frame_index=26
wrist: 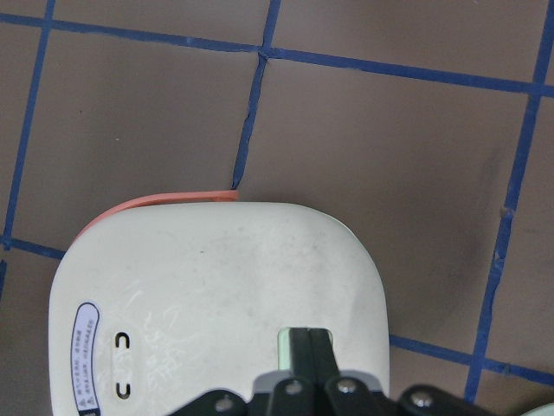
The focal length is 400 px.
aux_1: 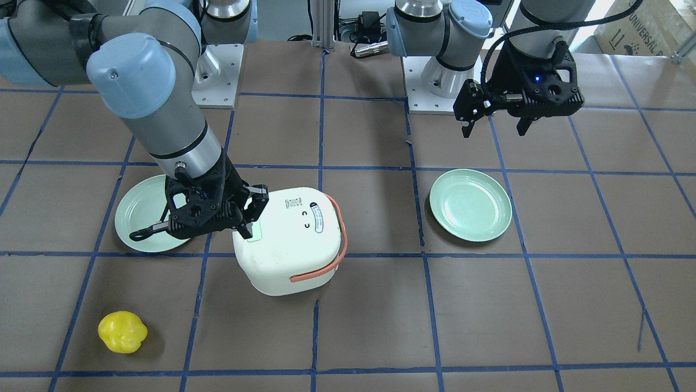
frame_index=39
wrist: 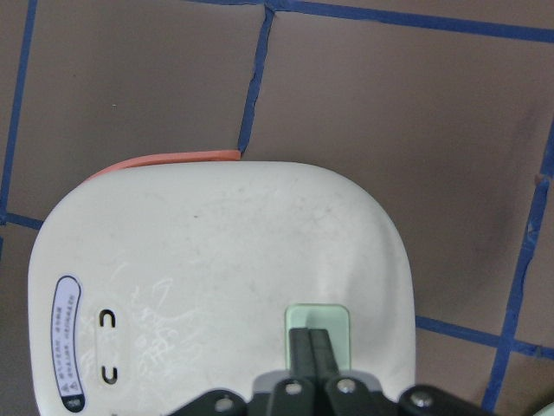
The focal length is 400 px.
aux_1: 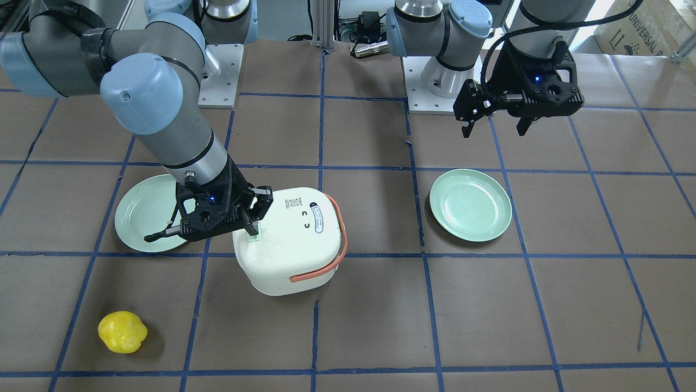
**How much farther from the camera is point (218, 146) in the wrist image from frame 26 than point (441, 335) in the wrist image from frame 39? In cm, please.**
6.6 cm

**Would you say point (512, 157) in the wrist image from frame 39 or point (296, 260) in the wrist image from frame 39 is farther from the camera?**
Point (512, 157) in the wrist image from frame 39

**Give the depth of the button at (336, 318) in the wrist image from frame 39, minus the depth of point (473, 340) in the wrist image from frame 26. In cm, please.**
-19.0 cm

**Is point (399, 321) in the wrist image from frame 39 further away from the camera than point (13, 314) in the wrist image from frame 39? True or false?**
False

